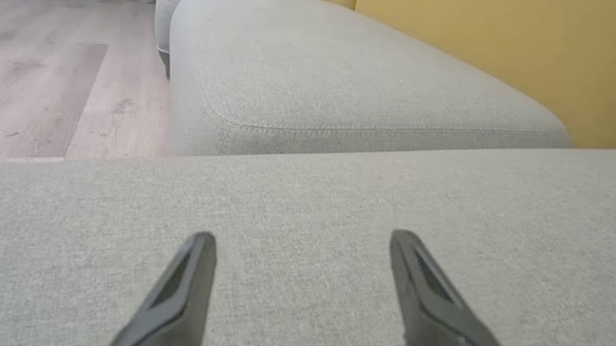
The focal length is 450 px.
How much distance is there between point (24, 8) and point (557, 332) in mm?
3127

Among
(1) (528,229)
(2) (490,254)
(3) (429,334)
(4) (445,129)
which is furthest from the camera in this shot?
(4) (445,129)

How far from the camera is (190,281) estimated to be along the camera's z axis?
85 millimetres

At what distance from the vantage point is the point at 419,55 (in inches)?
32.14

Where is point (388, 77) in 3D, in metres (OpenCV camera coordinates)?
(0.116, -0.137, 0.658)

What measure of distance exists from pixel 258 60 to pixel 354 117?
0.199 meters

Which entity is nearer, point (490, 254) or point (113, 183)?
point (490, 254)

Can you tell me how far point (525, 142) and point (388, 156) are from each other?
0.336 m

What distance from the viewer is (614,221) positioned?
0.962 ft

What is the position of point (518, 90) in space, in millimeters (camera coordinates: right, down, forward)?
(351, -137, 760)

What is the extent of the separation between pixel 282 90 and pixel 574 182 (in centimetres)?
34.9

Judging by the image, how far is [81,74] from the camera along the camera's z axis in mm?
1638

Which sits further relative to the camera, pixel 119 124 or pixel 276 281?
pixel 119 124

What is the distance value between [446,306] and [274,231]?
0.166 m

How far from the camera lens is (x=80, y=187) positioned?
27.6cm

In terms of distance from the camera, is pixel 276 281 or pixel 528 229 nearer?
pixel 276 281

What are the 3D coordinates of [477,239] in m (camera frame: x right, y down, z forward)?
(0.097, 0.038, 0.253)

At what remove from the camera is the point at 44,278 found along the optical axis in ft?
0.623

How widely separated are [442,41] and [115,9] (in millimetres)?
2462

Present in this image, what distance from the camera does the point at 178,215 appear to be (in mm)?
249

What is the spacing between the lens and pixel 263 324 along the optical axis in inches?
7.02

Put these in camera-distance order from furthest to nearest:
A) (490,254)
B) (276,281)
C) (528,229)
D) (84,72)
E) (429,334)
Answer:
(84,72), (528,229), (490,254), (276,281), (429,334)

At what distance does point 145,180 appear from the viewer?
0.292 meters
